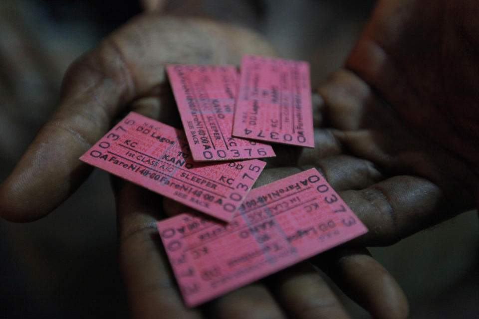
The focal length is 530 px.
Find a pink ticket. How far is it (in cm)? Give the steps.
Pixel: (257, 236)
Edge pixels: (173, 267), (346, 204)
Size in pixels = sqrt((346 - 173)^2 + (267 - 204)^2) = 184 px
True size: about 5.6 cm
Distance = focal length * true size / size in pixels = 530 * 5.6 / 184 = 16.1 cm
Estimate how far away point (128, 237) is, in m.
0.17
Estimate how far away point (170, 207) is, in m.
0.17
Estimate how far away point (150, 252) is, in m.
0.16
